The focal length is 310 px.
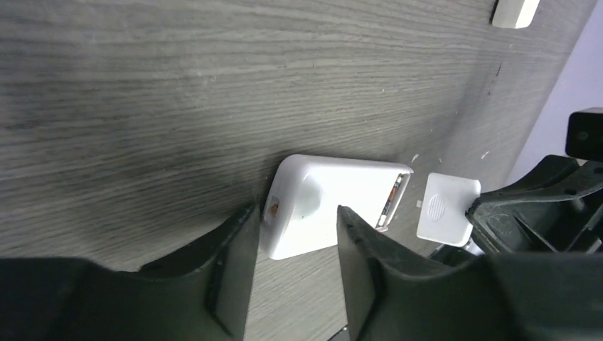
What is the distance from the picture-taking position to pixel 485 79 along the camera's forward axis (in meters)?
0.30

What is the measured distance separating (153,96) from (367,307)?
0.09m

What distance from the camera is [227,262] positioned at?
3.54 inches

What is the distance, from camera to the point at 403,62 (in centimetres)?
18.8

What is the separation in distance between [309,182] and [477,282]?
4.62 inches

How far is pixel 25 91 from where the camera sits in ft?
0.25

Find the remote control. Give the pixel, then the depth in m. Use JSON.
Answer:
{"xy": [323, 192], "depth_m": 0.164}

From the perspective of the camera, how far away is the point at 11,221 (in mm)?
86

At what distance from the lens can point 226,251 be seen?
0.09 metres

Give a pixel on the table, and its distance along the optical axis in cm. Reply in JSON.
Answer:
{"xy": [142, 106], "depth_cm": 9.7}

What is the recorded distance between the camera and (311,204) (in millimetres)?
160

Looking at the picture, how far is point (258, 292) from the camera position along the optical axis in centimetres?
18.6

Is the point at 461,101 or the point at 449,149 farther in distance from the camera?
the point at 449,149

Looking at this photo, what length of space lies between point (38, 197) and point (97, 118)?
0.093 ft

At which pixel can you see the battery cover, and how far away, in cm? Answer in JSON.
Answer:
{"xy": [447, 209], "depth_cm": 21.1}

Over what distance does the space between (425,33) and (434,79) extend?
0.04 meters

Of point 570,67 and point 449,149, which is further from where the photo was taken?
point 570,67

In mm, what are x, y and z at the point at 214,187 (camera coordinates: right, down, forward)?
(-37, 7, 130)

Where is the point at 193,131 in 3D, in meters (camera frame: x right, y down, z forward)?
(-0.040, -0.015, 0.113)

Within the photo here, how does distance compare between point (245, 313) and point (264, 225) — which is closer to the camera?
point (245, 313)
